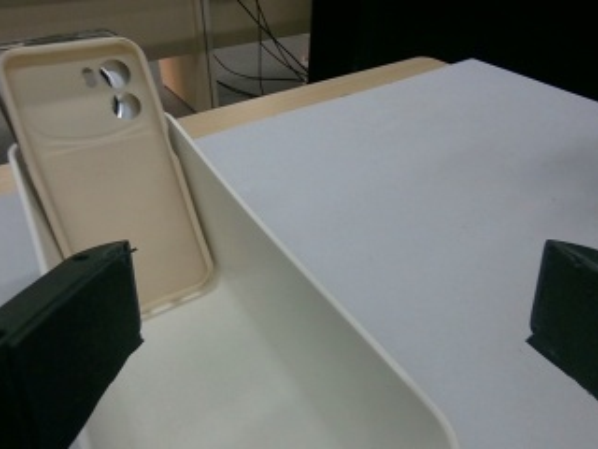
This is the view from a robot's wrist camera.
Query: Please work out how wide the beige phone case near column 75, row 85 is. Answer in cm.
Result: 8.3 cm
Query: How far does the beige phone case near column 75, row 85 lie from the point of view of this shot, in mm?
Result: 246 mm
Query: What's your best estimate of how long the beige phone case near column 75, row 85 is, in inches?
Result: 6.8 in
